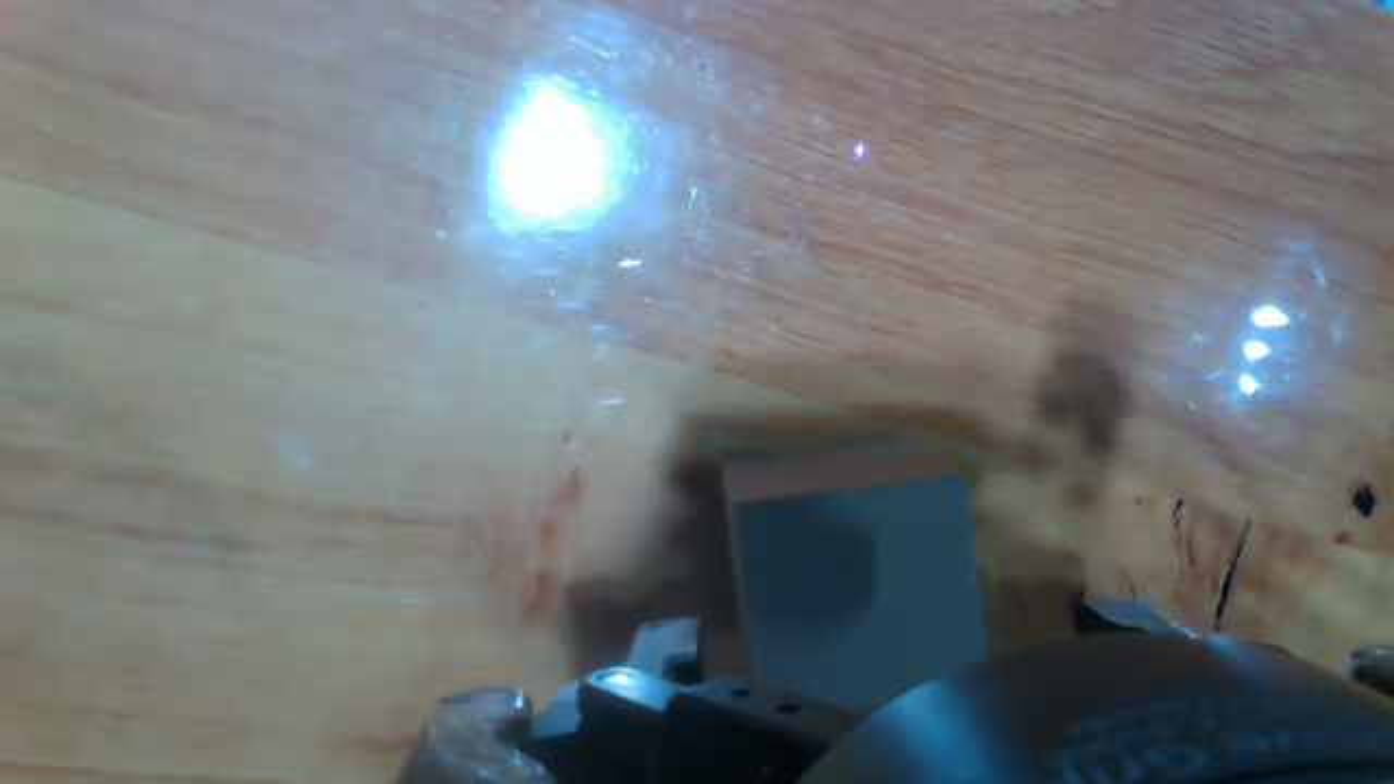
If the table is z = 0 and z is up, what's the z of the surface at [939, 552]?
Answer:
61 mm
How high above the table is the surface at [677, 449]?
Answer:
0 mm
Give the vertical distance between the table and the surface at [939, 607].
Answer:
61 mm
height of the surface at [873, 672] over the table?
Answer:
61 mm
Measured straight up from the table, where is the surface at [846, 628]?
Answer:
61 mm
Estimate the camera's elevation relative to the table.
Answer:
304 mm
